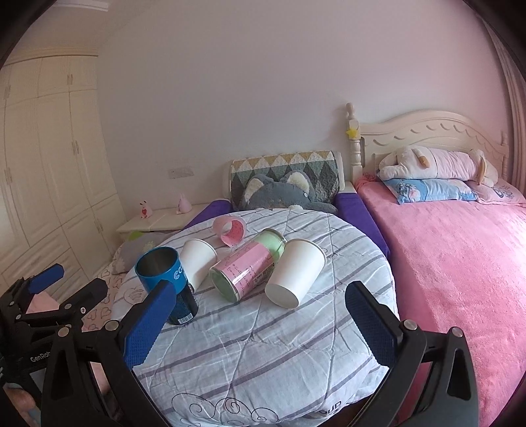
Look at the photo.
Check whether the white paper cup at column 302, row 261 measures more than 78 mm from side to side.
Nope
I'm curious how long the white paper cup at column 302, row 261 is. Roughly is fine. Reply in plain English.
Roughly 102 mm at its longest.
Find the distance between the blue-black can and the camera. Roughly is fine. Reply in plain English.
Somewhere near 256 mm.
